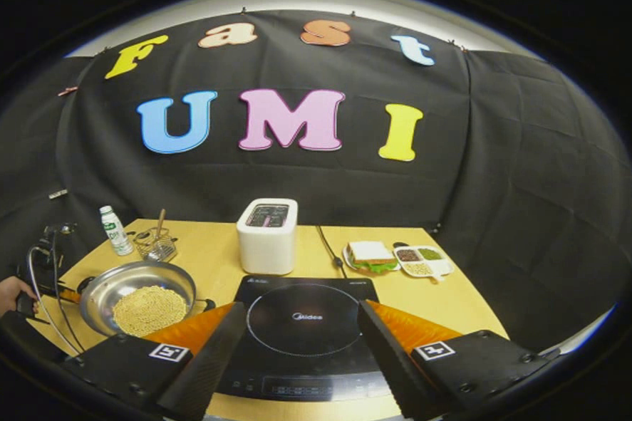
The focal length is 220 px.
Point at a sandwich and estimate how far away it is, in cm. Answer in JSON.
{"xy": [370, 255], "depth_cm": 49.6}
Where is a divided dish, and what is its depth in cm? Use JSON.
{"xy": [422, 261], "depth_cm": 51.1}
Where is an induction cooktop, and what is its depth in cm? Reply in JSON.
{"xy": [300, 330], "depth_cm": 31.0}
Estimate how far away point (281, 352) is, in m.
0.27
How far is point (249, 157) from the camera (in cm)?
71.2
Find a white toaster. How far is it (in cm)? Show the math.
Pixel: (267, 236)
Opposite edges: (238, 234), (295, 237)
Apparent size = √((295 - 238)² + (237 - 234)²) = 57 px
Actual size ≈ 11.5 cm
Distance = focal length · actual size / apparent size = 220 · 11.5 / 57 = 44.4 cm
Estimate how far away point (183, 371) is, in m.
0.06
